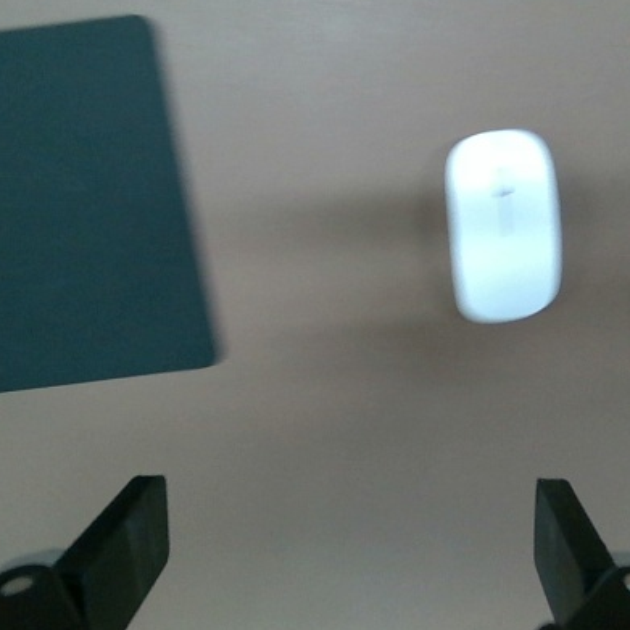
To grasp the white mouse @ column 500, row 176, what opening width is needed?
(A) 6.3 cm
(B) 4.0 cm
(C) 2.5 cm
(D) 1.6 cm
(A)
the depth at the white mouse @ column 500, row 176?
(A) 35.2 cm
(B) 19.7 cm
(A)
The white mouse @ column 500, row 176 — real length?
(A) 25.4 cm
(B) 7.6 cm
(C) 11.3 cm
(D) 17.0 cm
(C)
